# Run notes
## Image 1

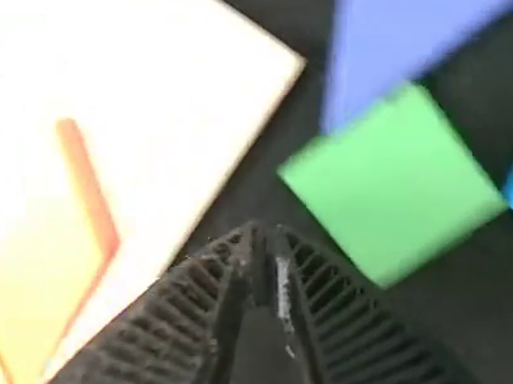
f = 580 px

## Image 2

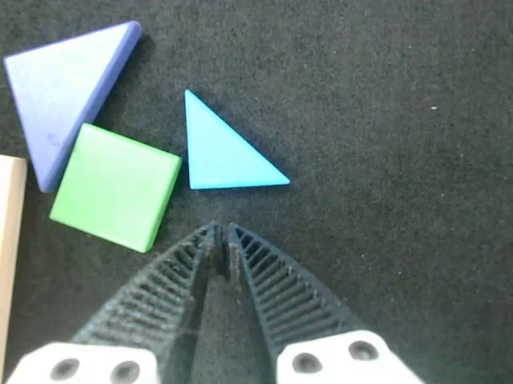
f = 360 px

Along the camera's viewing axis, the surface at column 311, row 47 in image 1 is 13 centimetres out.
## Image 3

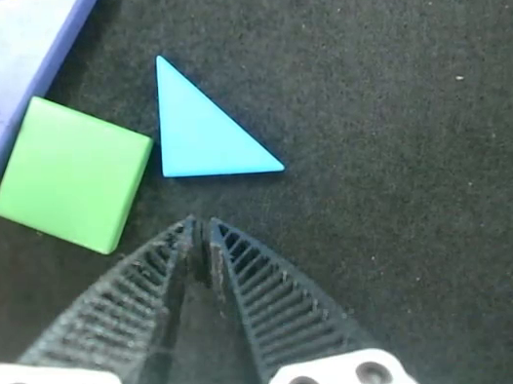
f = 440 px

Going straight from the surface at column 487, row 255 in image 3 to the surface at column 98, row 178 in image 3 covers 12 centimetres.
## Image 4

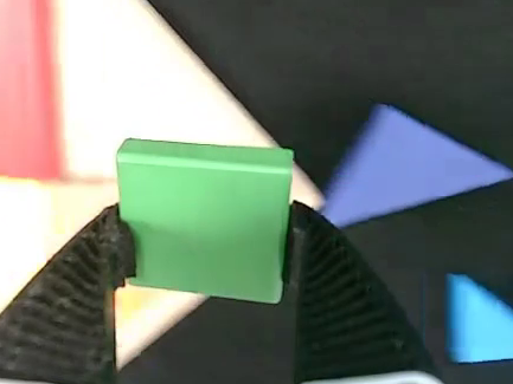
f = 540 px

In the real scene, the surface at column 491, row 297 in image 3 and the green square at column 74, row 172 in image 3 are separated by 13 centimetres, point to point.
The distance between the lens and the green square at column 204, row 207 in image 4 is 12 centimetres.
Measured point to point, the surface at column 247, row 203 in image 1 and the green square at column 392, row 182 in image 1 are 4 centimetres apart.
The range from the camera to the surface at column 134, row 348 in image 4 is 21 centimetres.
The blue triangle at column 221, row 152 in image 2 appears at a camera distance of 13 centimetres.
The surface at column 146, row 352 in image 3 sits 8 centimetres from the camera.
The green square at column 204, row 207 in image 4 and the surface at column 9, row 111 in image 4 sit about 9 centimetres from each other.
